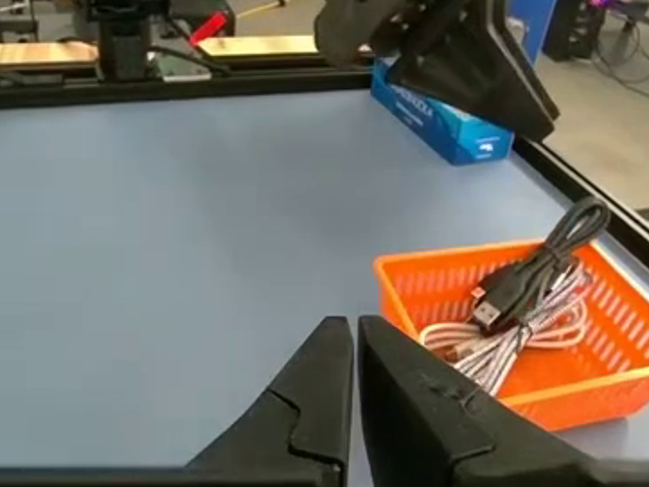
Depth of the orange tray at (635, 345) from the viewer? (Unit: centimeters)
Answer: The orange tray at (635, 345) sits about 34.3 cm away.
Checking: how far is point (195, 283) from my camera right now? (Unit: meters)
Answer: Close to 0.395 m.
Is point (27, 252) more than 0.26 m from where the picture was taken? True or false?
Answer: true
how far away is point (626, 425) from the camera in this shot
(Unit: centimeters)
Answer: 33.7 cm.
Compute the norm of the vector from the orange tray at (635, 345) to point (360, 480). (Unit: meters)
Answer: Close to 0.182 m.
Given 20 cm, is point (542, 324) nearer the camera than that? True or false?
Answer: false
